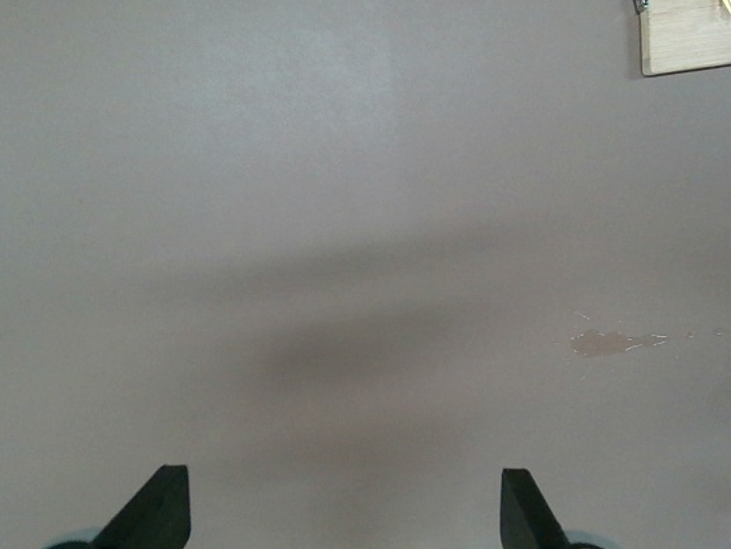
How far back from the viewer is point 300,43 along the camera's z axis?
0.499 meters

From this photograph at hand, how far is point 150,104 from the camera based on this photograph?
50.4cm

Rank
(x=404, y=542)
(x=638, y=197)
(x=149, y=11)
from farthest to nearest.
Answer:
(x=404, y=542) > (x=638, y=197) > (x=149, y=11)

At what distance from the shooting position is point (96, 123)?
505 mm

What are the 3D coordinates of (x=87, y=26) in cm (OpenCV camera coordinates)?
(-25.2, -22.5, 48.5)

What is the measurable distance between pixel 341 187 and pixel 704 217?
39.4cm

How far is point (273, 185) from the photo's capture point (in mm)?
527

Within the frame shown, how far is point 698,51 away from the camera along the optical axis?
20.31 inches

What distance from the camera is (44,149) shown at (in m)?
0.507

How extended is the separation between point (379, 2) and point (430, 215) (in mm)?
207

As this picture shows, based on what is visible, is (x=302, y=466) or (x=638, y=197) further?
(x=302, y=466)

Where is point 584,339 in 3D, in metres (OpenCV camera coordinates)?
(0.246, 0.073, 0.585)

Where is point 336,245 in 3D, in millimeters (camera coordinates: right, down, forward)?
(-30, -30, 545)

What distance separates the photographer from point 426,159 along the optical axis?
1.740ft

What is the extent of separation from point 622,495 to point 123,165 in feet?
2.220

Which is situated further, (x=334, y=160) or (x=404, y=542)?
(x=404, y=542)

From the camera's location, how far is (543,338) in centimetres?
58.2

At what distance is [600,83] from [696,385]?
0.367m

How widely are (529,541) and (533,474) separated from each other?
21.91 inches

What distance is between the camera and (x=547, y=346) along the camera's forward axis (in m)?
0.584

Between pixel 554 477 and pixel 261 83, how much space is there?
54.7cm

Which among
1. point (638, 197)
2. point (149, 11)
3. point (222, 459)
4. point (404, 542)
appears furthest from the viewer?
point (404, 542)

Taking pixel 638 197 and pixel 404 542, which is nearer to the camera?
pixel 638 197
